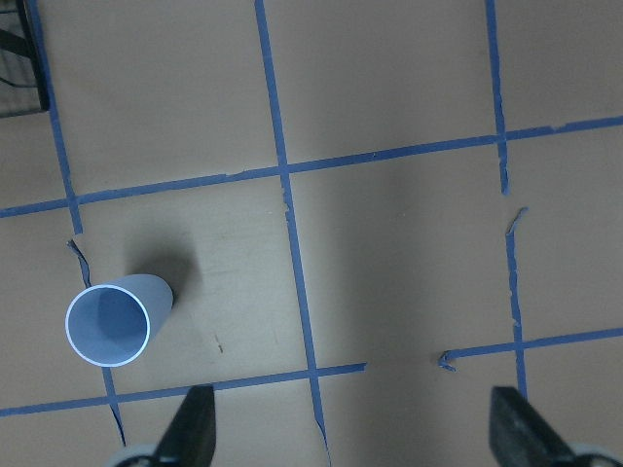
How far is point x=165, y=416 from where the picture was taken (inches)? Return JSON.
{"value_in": 21.1}
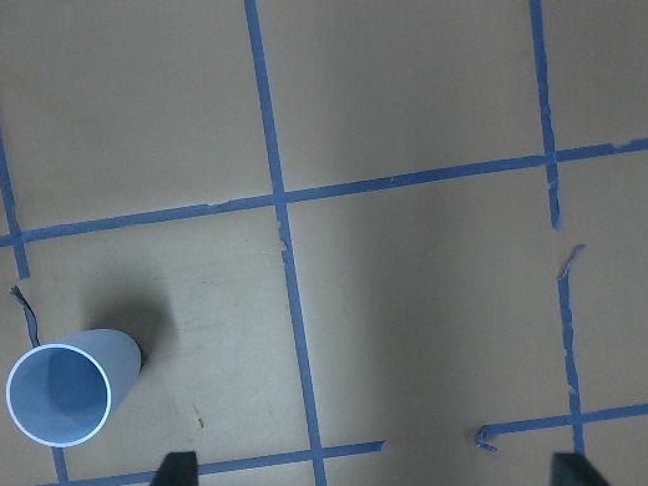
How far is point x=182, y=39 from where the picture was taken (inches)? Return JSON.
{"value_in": 19.8}
